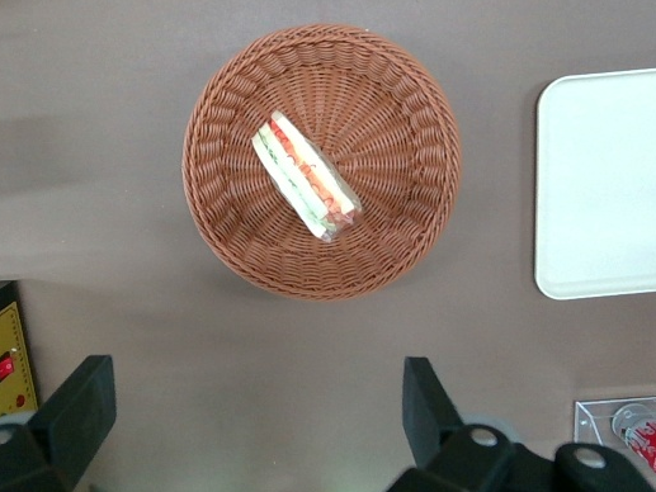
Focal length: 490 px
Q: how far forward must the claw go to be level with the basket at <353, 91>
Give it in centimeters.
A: about 40.8 centimeters
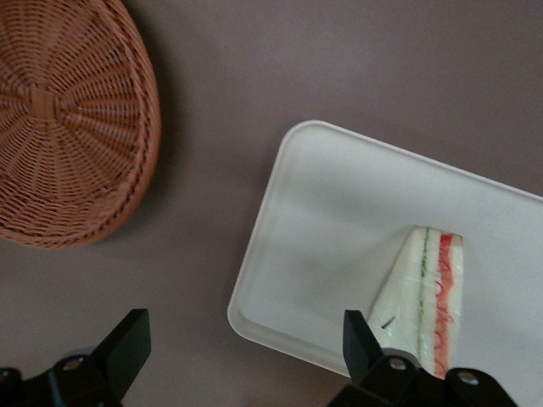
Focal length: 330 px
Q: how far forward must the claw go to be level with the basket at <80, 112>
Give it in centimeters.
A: about 20.2 centimeters
